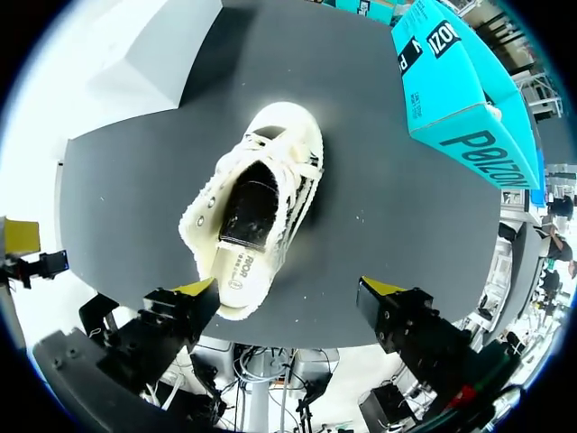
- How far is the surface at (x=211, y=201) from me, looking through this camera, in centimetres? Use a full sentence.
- Looking through the camera, the surface at (x=211, y=201) is about 15.0 centimetres away.
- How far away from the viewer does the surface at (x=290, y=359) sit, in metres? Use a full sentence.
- From where the picture was taken, the surface at (x=290, y=359) is about 0.793 metres away.
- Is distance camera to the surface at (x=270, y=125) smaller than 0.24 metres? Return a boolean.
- true
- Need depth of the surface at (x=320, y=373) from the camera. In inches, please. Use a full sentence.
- From the viewpoint of this photo, the surface at (x=320, y=373) is 29.4 inches away.
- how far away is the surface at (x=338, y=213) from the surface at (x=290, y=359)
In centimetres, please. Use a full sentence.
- The actual distance between the surface at (x=290, y=359) and the surface at (x=338, y=213) is close to 94.2 centimetres.
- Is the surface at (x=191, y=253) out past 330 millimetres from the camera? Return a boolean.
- false
